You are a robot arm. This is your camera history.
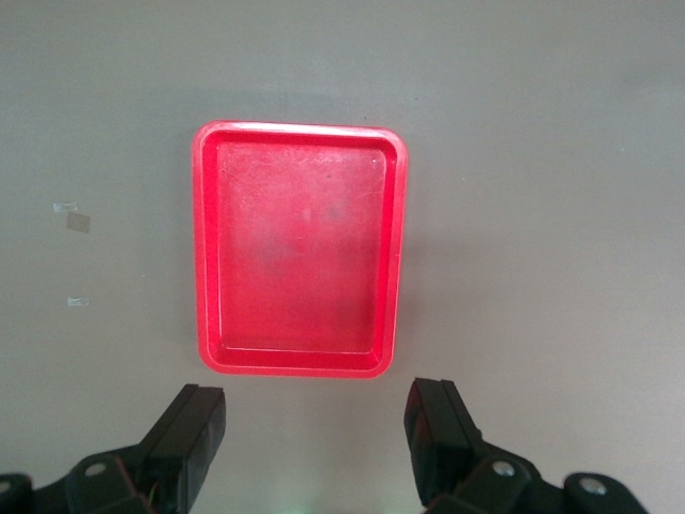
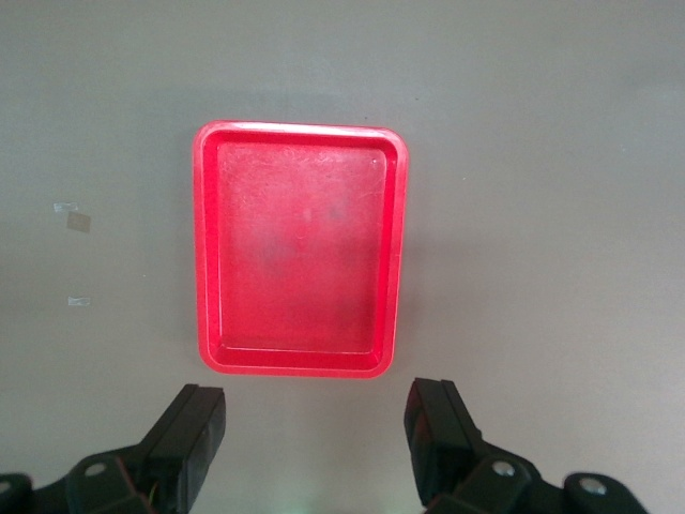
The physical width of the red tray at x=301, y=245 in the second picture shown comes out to 0.266 meters.
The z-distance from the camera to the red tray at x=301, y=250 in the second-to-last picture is 0.560 meters.
